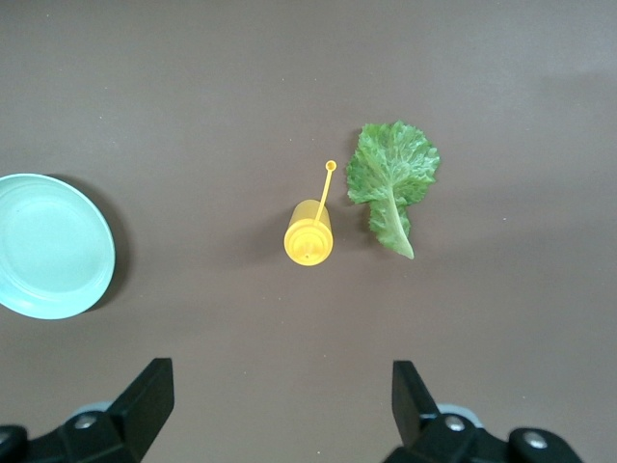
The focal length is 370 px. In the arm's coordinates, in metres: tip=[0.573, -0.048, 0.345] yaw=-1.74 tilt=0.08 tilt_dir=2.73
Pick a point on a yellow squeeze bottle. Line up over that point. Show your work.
Yellow squeeze bottle: at (309, 241)
Spot straight below the gripper: (301, 257)
Error right in the picture ≈ 0.009 m
Error up in the picture ≈ 0.015 m
Picture right, in the arm's axes = (cos(yaw), sin(yaw)) = (cos(-1.74), sin(-1.74)) = (-0.168, -0.986)
Picture up, in the arm's axes = (-sin(yaw), cos(yaw)) = (0.986, -0.168)
Move = error right * picture right + error up * picture up = 0.009 * (-0.168, -0.986) + 0.015 * (0.986, -0.168) = (0.013, -0.011) m
Goal = tip + move = (0.573, -0.048) + (0.013, -0.011) = (0.586, -0.059) m
Length of the move = sqrt(0.013^2 + (-0.011)^2) = 0.017 m
Already lined up (within 0.02 m)? 0.017 < 0.02, so yes
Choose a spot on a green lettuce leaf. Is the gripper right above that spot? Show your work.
Green lettuce leaf: at (392, 166)
Spot straight below the gripper: (301, 257)
Error right in the picture ≈ 0.112 m
Error up in the picture ≈ 0.081 m
Picture right, in the arm's axes = (cos(yaw), sin(yaw)) = (cos(-1.74), sin(-1.74)) = (-0.168, -0.986)
Picture up, in the arm's axes = (-sin(yaw), cos(yaw)) = (0.986, -0.168)
Move = error right * picture right + error up * picture up = 0.112 * (-0.168, -0.986) + 0.081 * (0.986, -0.168) = (0.061, -0.124) m
Goal = tip + move = (0.573, -0.048) + (0.061, -0.124) = (0.634, -0.172) m
Length of the move = sqrt(0.061^2 + (-0.124)^2) = 0.138 m
Lined up (within 0.02 m)? 0.138 >= 0.02, so no
